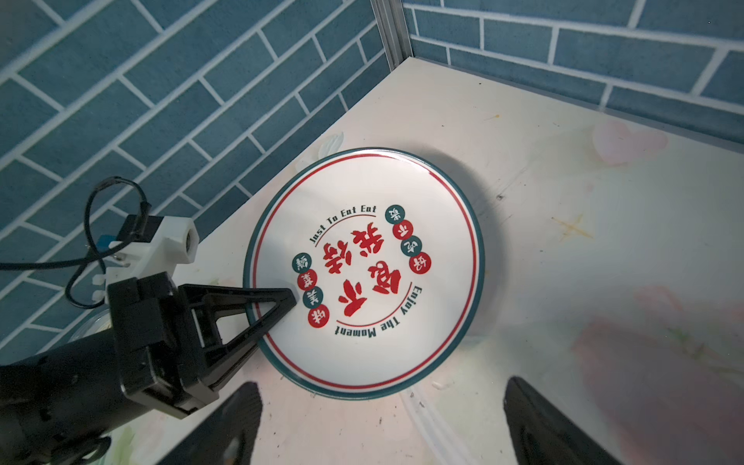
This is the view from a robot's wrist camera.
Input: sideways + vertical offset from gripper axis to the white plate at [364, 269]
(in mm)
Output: 10 millimetres to the left, 37 millimetres down.
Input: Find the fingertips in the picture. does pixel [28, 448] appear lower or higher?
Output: Lower.
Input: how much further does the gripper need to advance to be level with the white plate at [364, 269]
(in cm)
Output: 13.6 centimetres.
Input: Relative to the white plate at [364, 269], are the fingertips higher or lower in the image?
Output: Lower.
